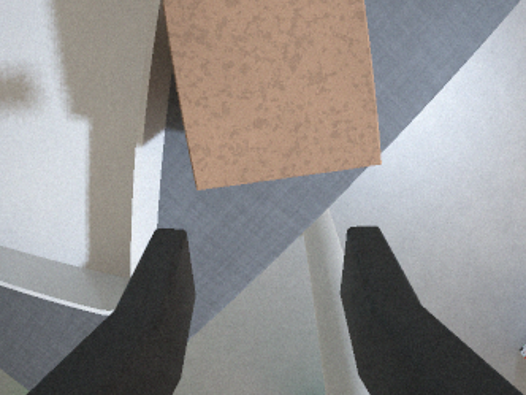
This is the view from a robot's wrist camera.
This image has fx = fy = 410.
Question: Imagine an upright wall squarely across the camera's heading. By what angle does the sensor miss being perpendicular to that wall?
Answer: 21 degrees

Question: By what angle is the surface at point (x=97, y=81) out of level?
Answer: 0 degrees

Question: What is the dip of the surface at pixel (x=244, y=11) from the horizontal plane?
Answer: 0 degrees

